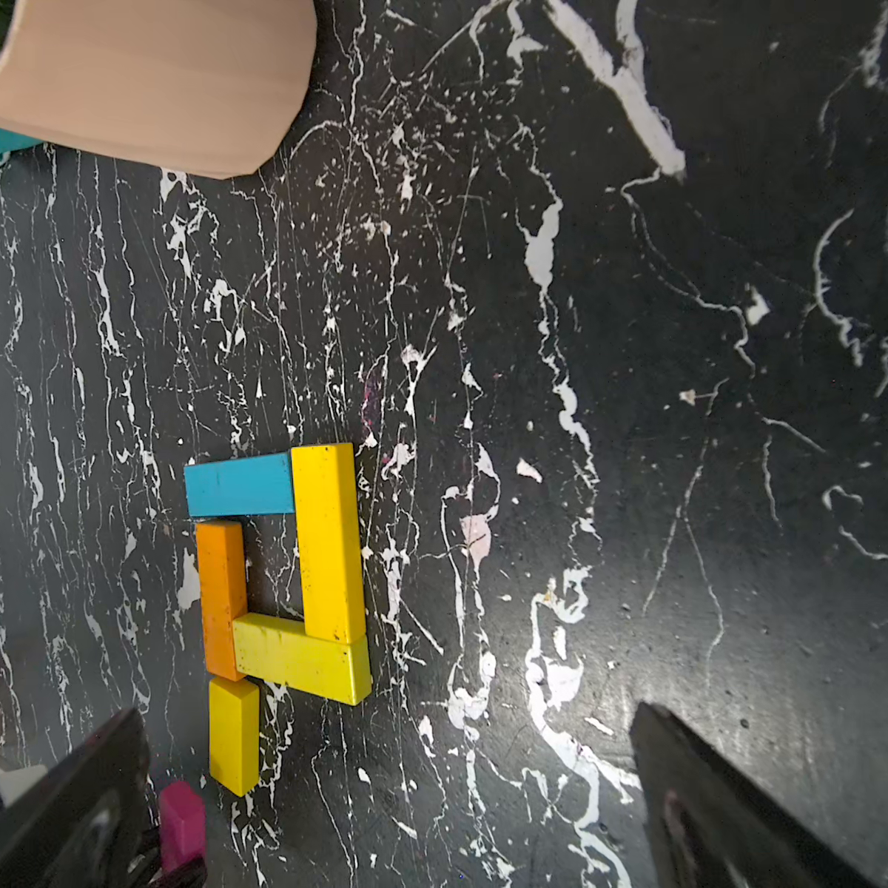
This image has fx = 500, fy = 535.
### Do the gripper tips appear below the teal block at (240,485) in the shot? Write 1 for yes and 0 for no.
1

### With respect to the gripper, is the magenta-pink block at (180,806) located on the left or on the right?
left

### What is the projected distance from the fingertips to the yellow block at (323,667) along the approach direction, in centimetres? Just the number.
11.6

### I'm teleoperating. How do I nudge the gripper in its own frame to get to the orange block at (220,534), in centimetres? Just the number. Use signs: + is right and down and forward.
[-10.4, 8.3, 17.5]

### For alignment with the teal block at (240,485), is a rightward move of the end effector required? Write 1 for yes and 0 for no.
0

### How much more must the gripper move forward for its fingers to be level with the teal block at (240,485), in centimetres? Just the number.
17.5

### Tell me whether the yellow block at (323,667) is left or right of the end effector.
left

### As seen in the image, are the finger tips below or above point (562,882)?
above

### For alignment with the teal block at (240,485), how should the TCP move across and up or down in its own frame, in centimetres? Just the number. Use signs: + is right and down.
[-8.8, 5.2]

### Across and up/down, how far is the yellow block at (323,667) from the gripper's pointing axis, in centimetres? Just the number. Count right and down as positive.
[-3.7, 11.6]

